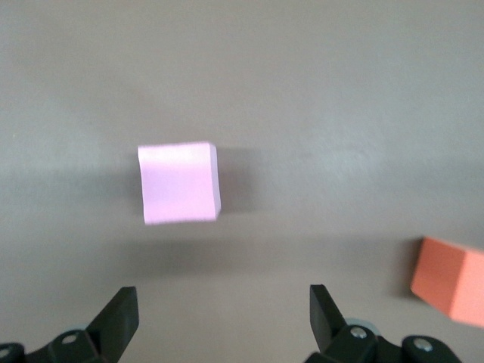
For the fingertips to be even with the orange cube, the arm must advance 8.5 centimetres.
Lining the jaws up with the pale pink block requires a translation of 4.0 centimetres to the left and 6.0 centimetres up.
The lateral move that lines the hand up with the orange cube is 19.1 centimetres to the right.
